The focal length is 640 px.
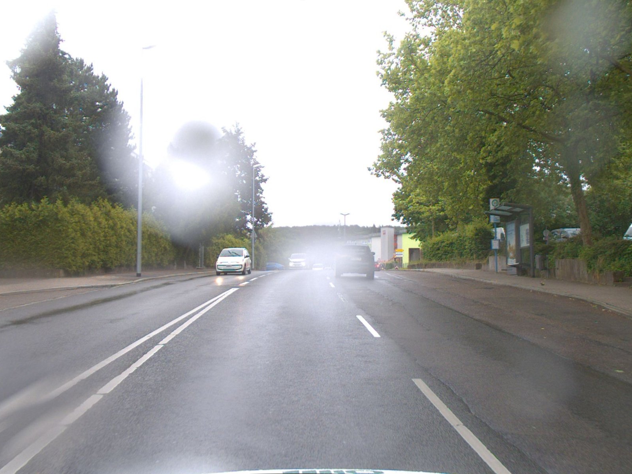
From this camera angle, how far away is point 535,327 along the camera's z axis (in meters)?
11.8

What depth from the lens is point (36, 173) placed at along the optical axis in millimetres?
27752

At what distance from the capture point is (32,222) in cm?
2523

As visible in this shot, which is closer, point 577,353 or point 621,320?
point 577,353

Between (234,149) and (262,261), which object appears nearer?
(234,149)

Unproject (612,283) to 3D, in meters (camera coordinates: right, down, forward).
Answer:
(9.03, 1.36, 19.71)

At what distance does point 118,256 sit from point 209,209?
39.7ft

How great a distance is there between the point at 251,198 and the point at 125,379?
63629 millimetres

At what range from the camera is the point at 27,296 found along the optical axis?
16.4 metres

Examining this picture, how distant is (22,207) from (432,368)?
22.2 metres

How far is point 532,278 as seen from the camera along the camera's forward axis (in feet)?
80.7

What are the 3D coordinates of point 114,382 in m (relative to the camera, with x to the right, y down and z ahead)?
(-2.09, 1.44, 6.58)

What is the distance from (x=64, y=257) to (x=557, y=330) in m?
20.0

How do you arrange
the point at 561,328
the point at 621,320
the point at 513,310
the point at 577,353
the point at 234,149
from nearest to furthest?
the point at 577,353
the point at 561,328
the point at 621,320
the point at 513,310
the point at 234,149

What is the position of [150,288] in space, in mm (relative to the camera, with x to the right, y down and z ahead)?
(-5160, 1525, 19726)

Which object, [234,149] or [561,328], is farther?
[234,149]

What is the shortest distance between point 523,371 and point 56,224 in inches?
861

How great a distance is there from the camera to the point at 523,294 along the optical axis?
18.6 m

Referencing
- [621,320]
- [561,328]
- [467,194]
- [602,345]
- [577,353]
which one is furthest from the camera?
[467,194]

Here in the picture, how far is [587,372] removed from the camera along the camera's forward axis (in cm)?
768

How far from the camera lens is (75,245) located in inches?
1014

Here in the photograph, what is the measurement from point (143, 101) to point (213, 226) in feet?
53.8

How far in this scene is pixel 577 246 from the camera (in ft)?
75.0
